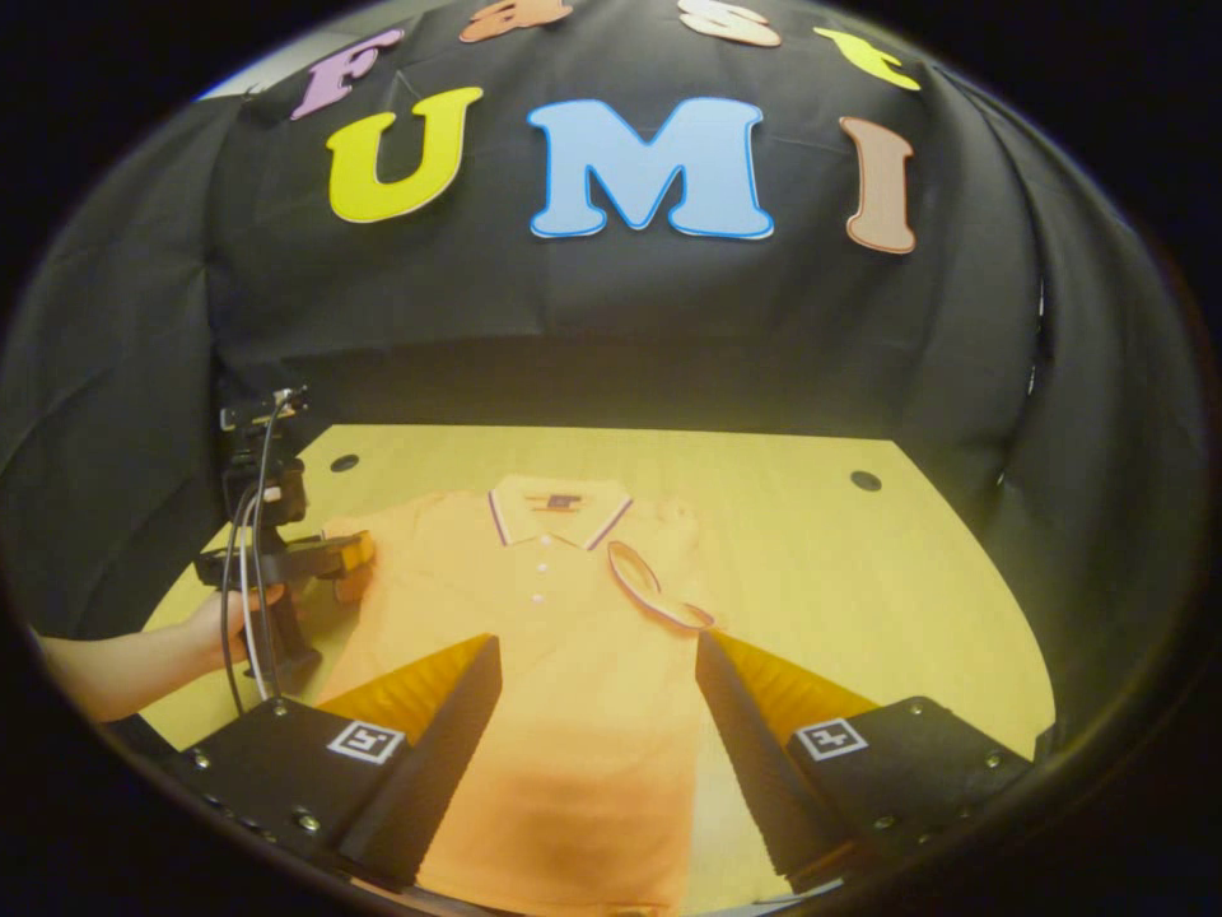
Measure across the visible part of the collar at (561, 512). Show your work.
Actual size ≈ 15.3 cm
Opposite edges: (492, 509), (620, 515)
Size in the image = √((620 − 492)² + (515 − 509)²) = 128 px
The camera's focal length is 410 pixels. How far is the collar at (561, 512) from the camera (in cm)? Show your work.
Distance = focal length × actual size ÷ size in the image = 410 × 15.3 ÷ 128 = 49.0 cm
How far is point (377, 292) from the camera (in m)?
0.547
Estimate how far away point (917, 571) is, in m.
0.362
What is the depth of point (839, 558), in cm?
39.8
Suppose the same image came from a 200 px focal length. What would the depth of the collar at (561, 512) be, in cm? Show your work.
Distance = focal length × actual size ÷ size in the image = 200 × 15.3 ÷ 128 = 23.9 cm
